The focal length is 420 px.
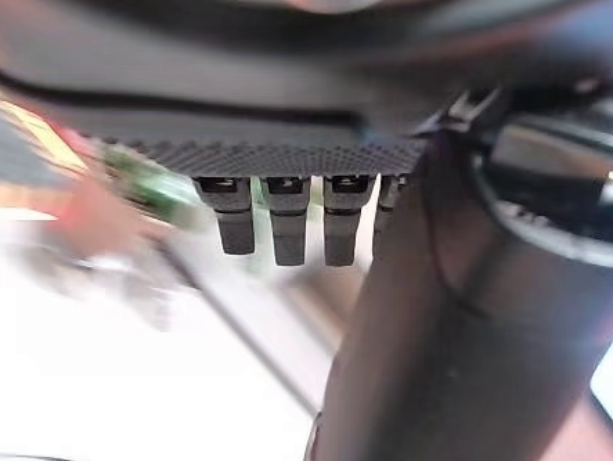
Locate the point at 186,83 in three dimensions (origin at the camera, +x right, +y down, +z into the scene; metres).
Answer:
(-0.015, -0.018, 0.055)

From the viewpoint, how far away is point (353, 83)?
0.053 metres

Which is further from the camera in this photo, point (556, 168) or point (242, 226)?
point (242, 226)

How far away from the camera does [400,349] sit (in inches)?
2.50

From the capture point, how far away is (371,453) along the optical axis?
0.071 m

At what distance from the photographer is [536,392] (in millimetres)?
59

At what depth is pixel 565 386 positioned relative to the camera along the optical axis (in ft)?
0.196

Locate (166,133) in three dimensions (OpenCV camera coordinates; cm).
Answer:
(-2.1, -1.4, 6.6)

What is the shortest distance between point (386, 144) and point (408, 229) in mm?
14

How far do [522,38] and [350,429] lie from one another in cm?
6.4

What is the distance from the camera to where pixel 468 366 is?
0.192ft

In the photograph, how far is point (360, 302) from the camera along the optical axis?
3.11 inches

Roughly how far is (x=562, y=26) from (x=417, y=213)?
0.027 meters

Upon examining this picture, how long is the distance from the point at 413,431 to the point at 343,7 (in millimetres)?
60

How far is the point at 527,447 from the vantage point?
6.5cm

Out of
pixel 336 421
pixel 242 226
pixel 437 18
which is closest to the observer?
pixel 437 18

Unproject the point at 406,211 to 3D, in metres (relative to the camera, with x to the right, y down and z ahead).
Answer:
(0.016, -0.003, 0.068)

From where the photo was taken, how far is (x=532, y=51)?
0.049 metres

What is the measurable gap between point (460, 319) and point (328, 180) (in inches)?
3.27

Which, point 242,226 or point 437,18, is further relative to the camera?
point 242,226

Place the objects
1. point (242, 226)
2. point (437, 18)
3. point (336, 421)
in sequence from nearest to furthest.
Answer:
point (437, 18), point (336, 421), point (242, 226)

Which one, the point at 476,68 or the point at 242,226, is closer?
the point at 476,68
